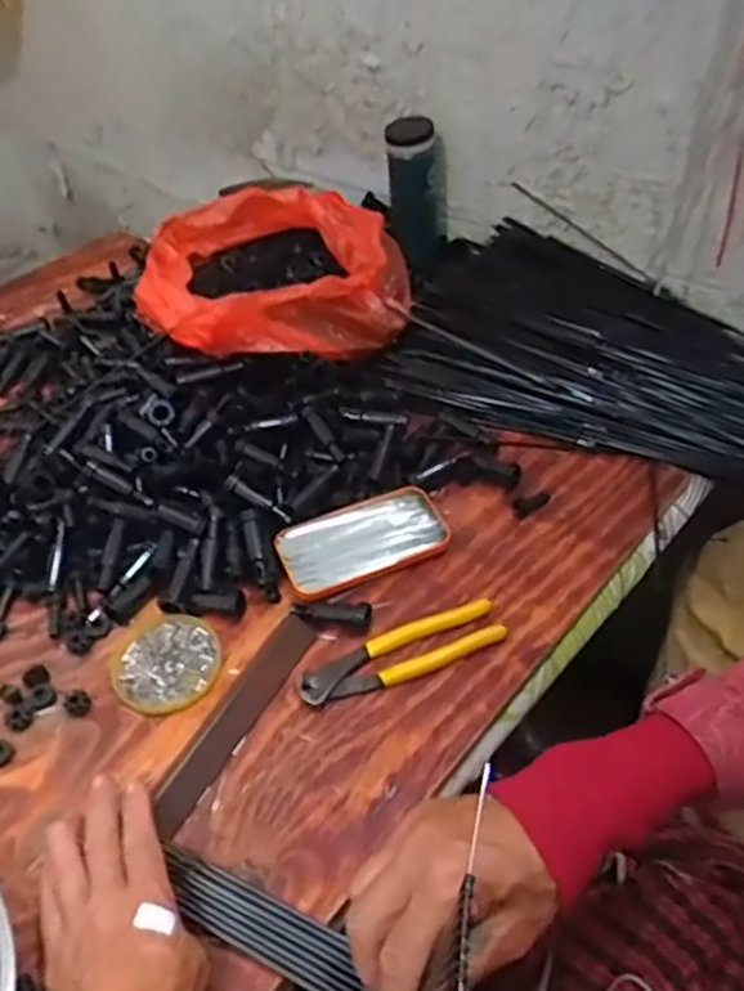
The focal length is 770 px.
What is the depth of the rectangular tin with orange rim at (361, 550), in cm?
67.5
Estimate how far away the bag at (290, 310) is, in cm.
83.9
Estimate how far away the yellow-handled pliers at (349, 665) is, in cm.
59.9
